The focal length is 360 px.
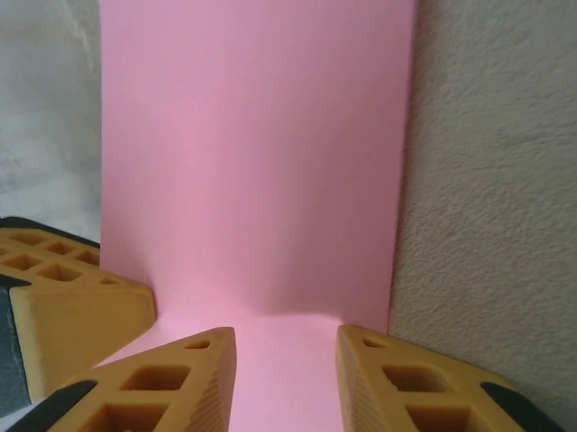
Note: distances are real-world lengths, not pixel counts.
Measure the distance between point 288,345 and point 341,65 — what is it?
78 millimetres

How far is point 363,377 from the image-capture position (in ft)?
0.22

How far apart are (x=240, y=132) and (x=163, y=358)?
0.182 ft

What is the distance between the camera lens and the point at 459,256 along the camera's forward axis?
64mm

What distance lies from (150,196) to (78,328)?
46 mm

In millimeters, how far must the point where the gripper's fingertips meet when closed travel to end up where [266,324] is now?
15

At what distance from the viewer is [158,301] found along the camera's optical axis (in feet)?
0.42

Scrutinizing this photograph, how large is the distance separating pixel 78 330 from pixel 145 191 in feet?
0.15

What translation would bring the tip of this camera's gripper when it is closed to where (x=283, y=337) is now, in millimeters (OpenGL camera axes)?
(-2, -3, -11)

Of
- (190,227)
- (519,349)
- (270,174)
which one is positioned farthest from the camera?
(190,227)

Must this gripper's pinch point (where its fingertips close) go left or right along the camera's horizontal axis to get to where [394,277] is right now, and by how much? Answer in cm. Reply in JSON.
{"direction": "right", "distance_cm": 2.2}

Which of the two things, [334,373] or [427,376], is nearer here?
[427,376]

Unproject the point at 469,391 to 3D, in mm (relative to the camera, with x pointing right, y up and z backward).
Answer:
(31, -31, -60)

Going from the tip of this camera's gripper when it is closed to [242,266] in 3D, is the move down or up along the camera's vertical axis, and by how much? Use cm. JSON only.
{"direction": "up", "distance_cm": 1.8}

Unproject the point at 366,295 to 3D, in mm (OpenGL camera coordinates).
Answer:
(19, -19, -82)

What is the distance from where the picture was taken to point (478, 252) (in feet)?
0.20

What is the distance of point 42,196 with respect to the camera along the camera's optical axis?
0.914 ft

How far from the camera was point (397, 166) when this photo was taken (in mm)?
66

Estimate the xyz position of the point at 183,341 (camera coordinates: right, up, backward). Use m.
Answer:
(-0.024, -0.029, -0.081)

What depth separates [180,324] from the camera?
12.6 centimetres

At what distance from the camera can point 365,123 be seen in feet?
0.22

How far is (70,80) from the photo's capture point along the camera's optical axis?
16.0 cm

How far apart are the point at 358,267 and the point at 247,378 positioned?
0.210 feet

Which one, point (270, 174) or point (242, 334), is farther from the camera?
point (242, 334)

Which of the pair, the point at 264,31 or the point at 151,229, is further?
the point at 151,229

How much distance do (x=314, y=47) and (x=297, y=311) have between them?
0.07 meters

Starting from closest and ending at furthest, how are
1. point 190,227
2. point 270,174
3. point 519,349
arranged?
point 519,349 → point 270,174 → point 190,227
